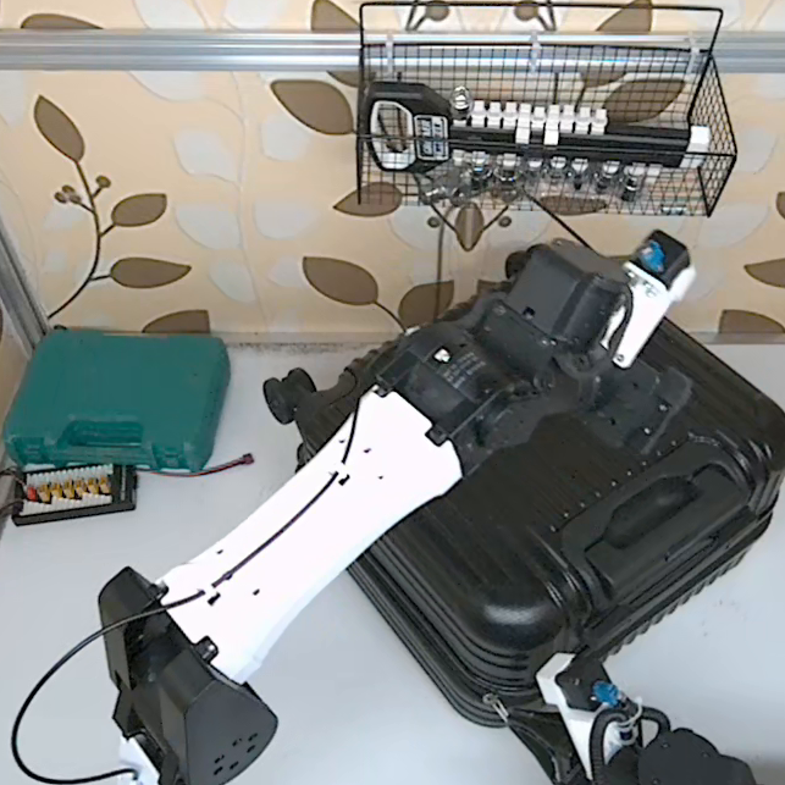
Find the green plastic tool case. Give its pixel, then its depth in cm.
(64, 408), 107.8 cm
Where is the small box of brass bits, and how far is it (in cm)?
(61, 490), 105.7 cm
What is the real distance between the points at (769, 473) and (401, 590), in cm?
36.6
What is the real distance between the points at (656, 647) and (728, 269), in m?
0.521
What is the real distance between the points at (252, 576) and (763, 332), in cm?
99.6
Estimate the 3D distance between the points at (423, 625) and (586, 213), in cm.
59.8
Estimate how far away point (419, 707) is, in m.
0.907
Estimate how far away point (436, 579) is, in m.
0.776
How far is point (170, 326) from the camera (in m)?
1.270
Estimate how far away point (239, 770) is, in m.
0.543
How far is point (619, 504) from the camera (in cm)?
81.4
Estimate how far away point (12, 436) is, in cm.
107.1
